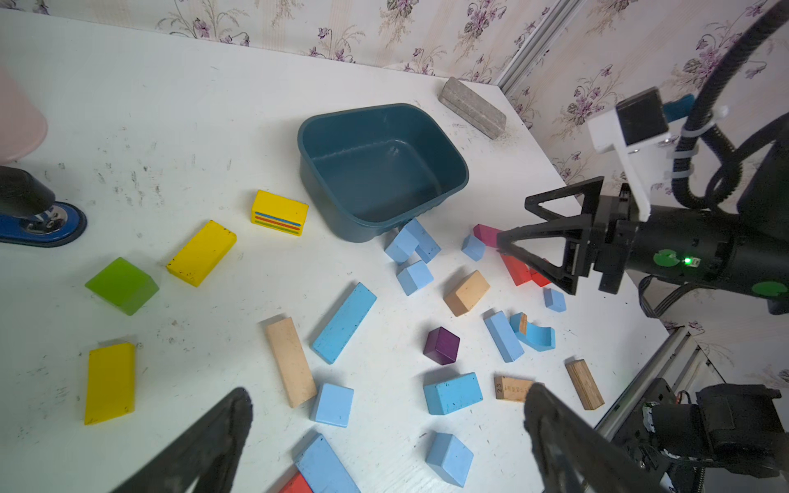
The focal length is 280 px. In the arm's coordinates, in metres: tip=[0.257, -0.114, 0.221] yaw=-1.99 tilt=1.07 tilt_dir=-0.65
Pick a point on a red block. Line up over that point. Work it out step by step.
Red block: at (514, 269)
Where the gripper would land: (306, 417)
Offset right in the image ≈ 0.307 m
Offset up in the image ≈ 0.199 m
Image right, in the arm's axes = (cos(yaw), sin(yaw)) = (cos(-1.99), sin(-1.99)) = (-0.407, -0.913)
Image up, in the arm's axes = (-sin(yaw), cos(yaw)) = (0.913, -0.407)
Move = offset right · image right + offset up · image up = 0.307 · (-0.407, -0.913) + 0.199 · (0.913, -0.407) = (0.057, -0.361) m
Goal = tip + move = (0.257, -0.114) + (0.057, -0.361) = (0.314, -0.475) m
Distance to move = √(0.057² + (-0.361)²) = 0.365 m
Already lined up (within 0.02 m)? 0.365 ≥ 0.02, so no
